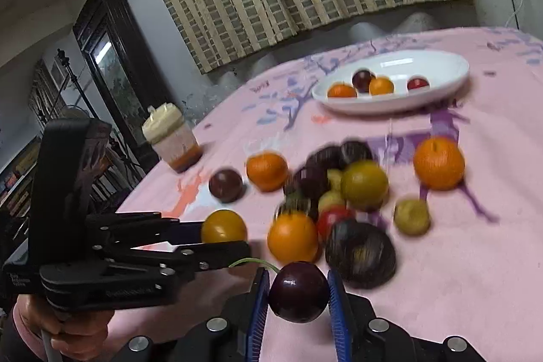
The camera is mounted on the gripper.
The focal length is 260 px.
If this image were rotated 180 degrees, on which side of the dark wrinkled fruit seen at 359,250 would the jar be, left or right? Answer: right
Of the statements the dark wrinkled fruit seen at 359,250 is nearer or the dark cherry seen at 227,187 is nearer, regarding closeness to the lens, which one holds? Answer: the dark wrinkled fruit is nearer
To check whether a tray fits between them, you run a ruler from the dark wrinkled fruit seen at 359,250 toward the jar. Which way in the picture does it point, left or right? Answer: left
